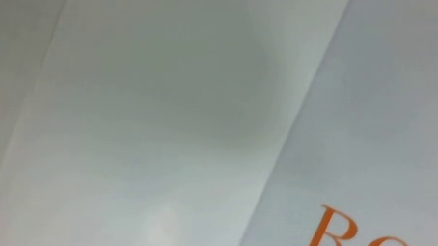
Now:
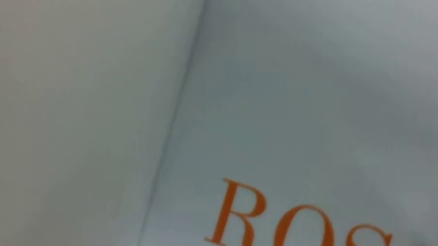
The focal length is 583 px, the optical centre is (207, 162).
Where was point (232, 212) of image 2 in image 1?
[326, 233]
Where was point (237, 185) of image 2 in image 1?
[334, 212]
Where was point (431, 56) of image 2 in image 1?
out of view
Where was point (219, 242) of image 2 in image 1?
out of view
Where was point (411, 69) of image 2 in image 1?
out of view
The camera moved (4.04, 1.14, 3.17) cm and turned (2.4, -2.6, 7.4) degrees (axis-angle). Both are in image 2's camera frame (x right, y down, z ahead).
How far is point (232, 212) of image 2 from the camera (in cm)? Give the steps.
In image 1: (326, 233)
Lens distortion: small
Without the rotation = (326, 233) rotated by (-2.4, 2.6, -7.4) degrees = (364, 241)
Disparity in x = 364 - 232 = 132 px
Pixels from centre = 364 - 207 = 157 px
Depth = (focal length × move right - pixels from centre × move ahead) / disparity = (583 × 4.04 - 157 × 3.17) / 132 = (2355.32 - 497.69) / 132 = 1857.63 / 132 = 14.1 cm
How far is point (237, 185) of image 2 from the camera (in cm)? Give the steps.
In image 1: (334, 212)
Lens distortion: small
Without the rotation = (334, 212) rotated by (-2.4, 2.6, -7.4) degrees = (370, 219)
Disparity in x = 370 - 237 = 133 px
Pixels from centre = 370 - 207 = 163 px
Depth = (focal length × move right - pixels from centre × move ahead) / disparity = (583 × 4.04 - 163 × 3.17) / 133 = (2355.32 - 516.71) / 133 = 1838.61 / 133 = 13.8 cm
